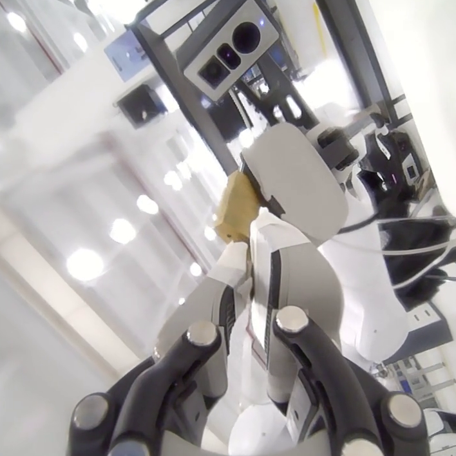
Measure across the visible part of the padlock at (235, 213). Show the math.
Actual size ≈ 3.2 cm
Edges: (225, 242), (249, 178)
Apparent size = √((249 - 225)² + (242 - 178)²) = 68 px
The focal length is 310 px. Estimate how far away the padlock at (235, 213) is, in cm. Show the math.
Distance = focal length × actual size / apparent size = 310 × 3.2 / 68 = 14.6 cm
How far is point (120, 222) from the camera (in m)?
4.758
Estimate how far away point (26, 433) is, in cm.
286.6
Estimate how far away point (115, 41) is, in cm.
358.4
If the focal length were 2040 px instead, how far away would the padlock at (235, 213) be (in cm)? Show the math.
Distance = focal length × actual size / apparent size = 2040 × 3.2 / 68 = 96.0 cm
